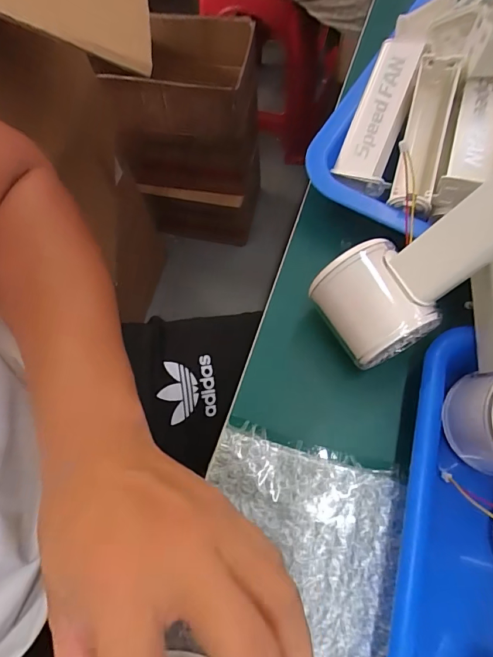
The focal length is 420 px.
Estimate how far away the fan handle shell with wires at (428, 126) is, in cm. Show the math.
Endpoints: (452, 57), (418, 214)
Physical size ≈ 10.7 cm
Size in the image = √((452 - 418)² + (214 - 57)²) = 161 px
Distance from the camera = focal length × physical size / size in the image = 420 × 10.7 / 161 = 27.9 cm
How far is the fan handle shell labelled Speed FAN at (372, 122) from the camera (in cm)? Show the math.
Endpoints: (408, 39), (356, 180)
Physical size ≈ 10.3 cm
Size in the image = √((408 - 356)² + (180 - 39)²) = 150 px
Distance from the camera = focal length × physical size / size in the image = 420 × 10.3 / 150 = 28.8 cm
